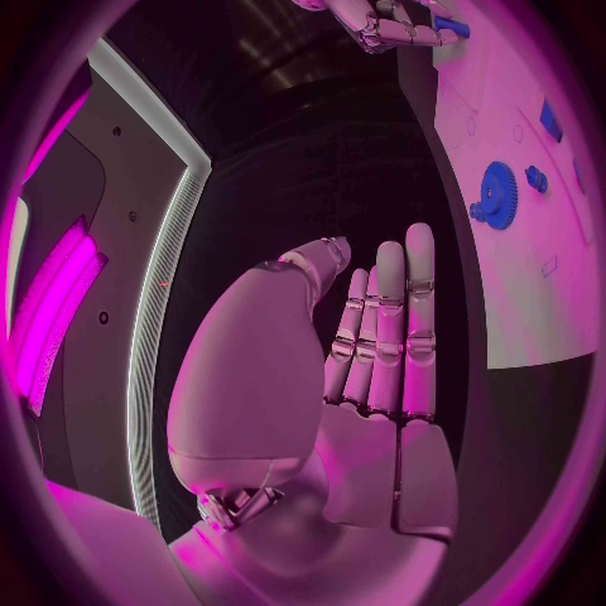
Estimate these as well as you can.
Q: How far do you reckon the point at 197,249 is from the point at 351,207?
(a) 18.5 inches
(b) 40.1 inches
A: (b) 40.1 inches
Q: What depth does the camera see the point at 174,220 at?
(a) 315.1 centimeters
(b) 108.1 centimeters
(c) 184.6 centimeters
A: (b) 108.1 centimeters
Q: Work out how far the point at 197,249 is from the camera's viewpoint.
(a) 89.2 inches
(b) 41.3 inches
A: (b) 41.3 inches
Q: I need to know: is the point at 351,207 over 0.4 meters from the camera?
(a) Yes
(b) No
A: (a) Yes
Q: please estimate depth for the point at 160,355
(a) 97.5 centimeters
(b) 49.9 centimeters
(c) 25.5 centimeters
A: (a) 97.5 centimeters
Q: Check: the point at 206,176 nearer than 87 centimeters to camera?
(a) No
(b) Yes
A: (a) No
